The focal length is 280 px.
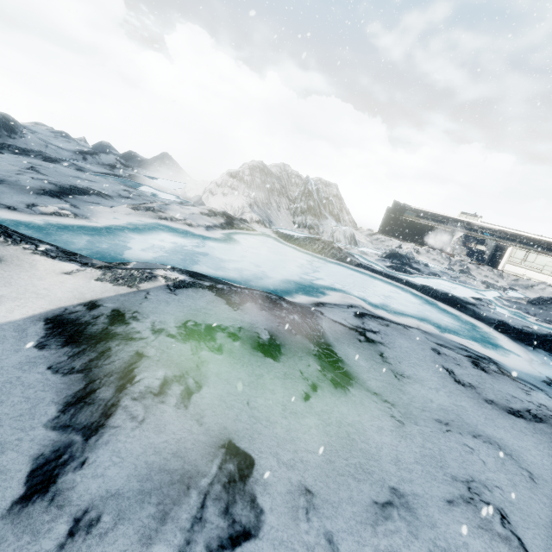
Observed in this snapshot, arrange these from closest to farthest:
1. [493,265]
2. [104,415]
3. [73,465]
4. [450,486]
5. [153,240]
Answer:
[73,465]
[104,415]
[450,486]
[153,240]
[493,265]

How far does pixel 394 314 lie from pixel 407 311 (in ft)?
5.31

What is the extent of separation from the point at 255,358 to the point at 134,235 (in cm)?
953

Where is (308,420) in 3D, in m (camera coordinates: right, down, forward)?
(0.44, 1.95, 3.73)

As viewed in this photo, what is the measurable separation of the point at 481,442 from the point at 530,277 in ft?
112

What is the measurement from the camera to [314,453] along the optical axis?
3.28m

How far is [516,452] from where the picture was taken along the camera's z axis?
445cm

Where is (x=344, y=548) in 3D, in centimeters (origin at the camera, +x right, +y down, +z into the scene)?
(60, 240, 242)

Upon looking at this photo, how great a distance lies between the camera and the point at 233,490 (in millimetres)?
2555

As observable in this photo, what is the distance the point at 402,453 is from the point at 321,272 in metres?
10.9

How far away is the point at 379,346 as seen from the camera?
6.83 metres

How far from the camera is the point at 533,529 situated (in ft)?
10.4

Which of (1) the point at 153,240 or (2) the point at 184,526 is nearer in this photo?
(2) the point at 184,526

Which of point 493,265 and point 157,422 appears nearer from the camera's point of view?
point 157,422

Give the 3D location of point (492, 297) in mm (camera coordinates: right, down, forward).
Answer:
(15509, 1517, 19812)

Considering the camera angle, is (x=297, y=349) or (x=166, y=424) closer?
(x=166, y=424)

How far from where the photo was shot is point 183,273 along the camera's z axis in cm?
614

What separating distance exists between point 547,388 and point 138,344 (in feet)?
31.3

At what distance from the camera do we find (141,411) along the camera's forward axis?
303 cm

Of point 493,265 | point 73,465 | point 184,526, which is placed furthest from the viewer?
point 493,265

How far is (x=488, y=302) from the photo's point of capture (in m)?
16.3

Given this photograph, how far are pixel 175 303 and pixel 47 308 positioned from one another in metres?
1.87

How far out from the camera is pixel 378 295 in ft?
42.4
